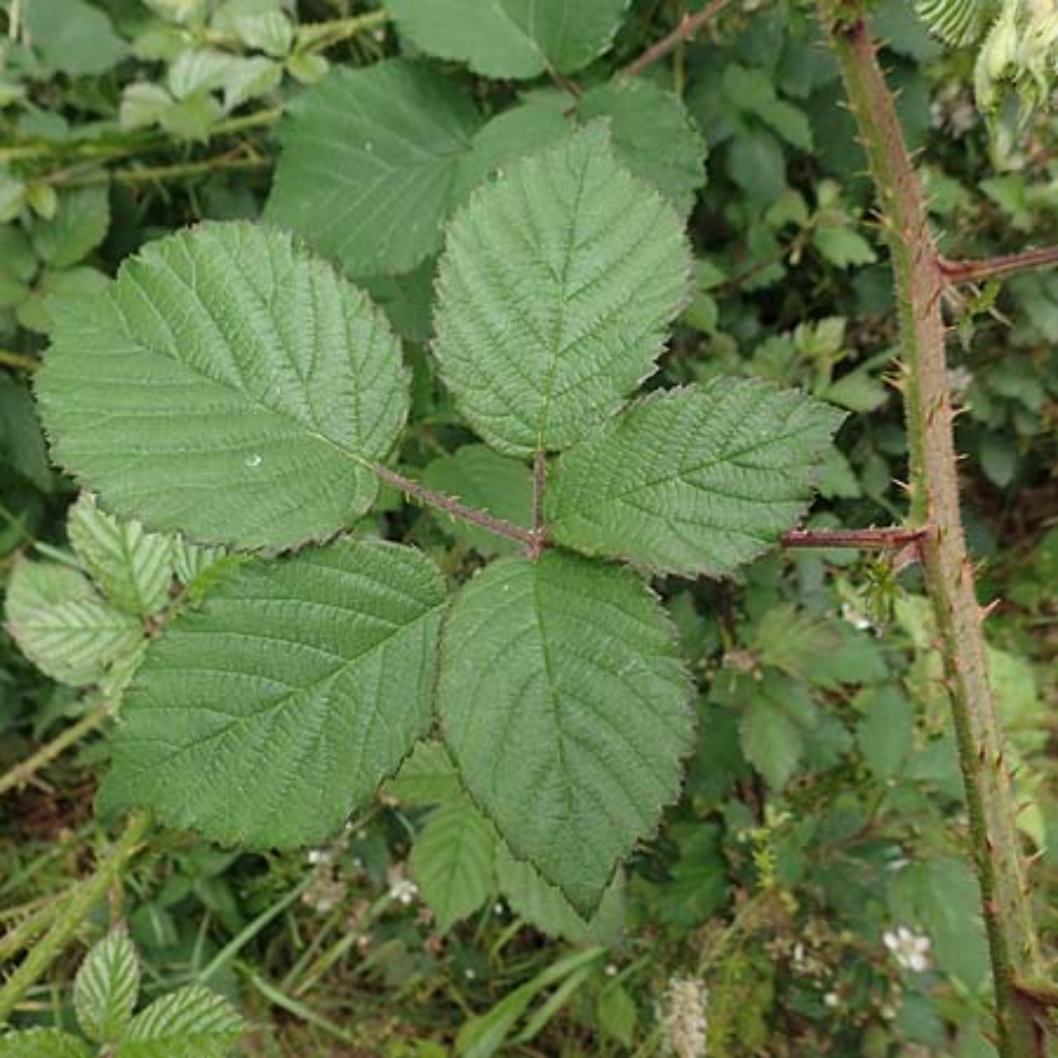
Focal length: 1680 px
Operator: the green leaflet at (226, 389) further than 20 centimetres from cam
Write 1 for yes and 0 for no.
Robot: 1
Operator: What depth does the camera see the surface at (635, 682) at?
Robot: 34.0 centimetres
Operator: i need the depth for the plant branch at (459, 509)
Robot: 35.4 centimetres
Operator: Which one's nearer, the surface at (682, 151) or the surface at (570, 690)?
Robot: The surface at (570, 690)
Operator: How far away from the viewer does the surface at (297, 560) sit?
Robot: 34.9 centimetres
